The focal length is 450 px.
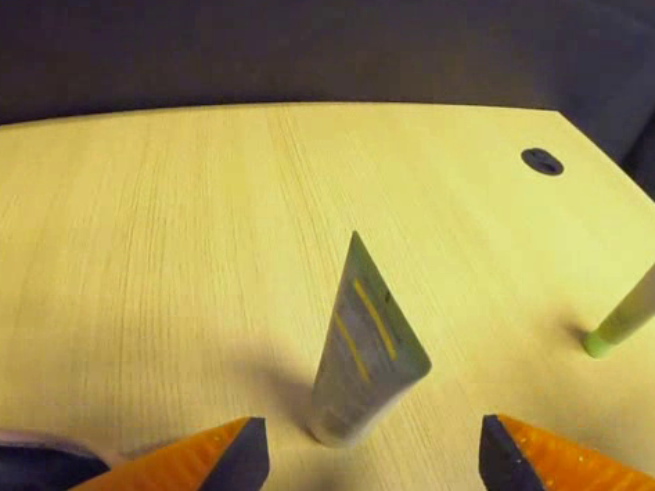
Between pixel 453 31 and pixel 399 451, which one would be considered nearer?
pixel 399 451

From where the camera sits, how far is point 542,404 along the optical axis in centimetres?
24.8

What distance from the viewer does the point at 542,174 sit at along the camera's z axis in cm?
43.4

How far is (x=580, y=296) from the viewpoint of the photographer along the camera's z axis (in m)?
0.317

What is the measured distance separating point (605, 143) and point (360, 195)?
0.520 meters

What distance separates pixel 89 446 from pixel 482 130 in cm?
51.3

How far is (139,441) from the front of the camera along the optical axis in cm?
21.4

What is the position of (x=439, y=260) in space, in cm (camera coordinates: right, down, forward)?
(8.7, 1.4, 33.6)

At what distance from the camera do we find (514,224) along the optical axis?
0.374m

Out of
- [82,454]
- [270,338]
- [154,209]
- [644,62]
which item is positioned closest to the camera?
[82,454]

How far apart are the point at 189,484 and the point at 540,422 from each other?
0.748ft

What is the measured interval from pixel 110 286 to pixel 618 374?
37.5 cm

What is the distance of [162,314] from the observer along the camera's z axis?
0.915 ft

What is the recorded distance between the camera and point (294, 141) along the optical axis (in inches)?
16.87

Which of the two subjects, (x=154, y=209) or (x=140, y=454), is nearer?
(x=140, y=454)

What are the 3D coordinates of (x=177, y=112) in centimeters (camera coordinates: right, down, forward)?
(-16.7, -16.2, 44.8)

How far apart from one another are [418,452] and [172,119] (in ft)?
1.369

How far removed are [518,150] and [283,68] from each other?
0.283 meters

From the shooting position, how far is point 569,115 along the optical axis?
1.810 feet

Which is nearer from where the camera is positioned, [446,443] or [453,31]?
[446,443]

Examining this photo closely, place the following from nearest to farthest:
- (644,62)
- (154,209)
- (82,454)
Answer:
(82,454) < (154,209) < (644,62)

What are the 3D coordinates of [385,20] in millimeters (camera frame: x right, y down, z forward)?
(53, -259, 392)

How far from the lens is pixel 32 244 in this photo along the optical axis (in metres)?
0.304
